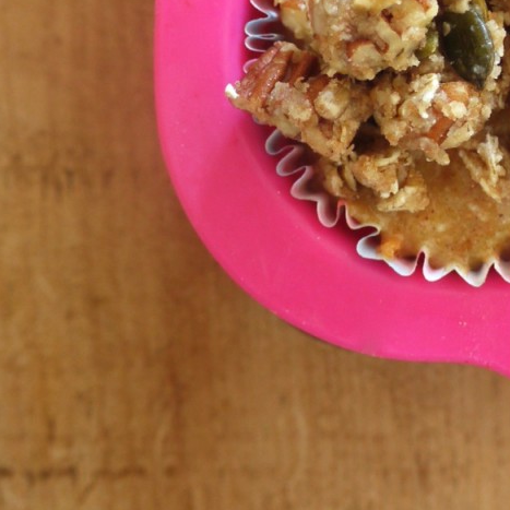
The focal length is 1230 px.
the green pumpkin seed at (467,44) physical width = 0.7 centimeters
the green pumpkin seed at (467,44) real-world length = 1.1 centimeters
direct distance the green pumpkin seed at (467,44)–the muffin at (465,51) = 0.1 centimeters
